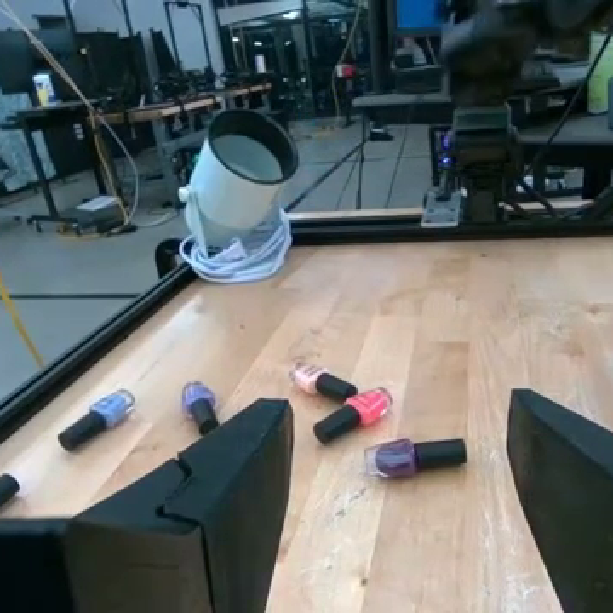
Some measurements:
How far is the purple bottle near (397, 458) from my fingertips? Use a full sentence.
The distance from the fingertips to the purple bottle near (397, 458) is 24.5 cm.
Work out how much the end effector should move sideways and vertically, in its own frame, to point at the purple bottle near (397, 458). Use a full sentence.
The in-plane displacement from the gripper axis to the purple bottle near (397, 458) amounts to 2.1 cm to the right and 14.7 cm down.
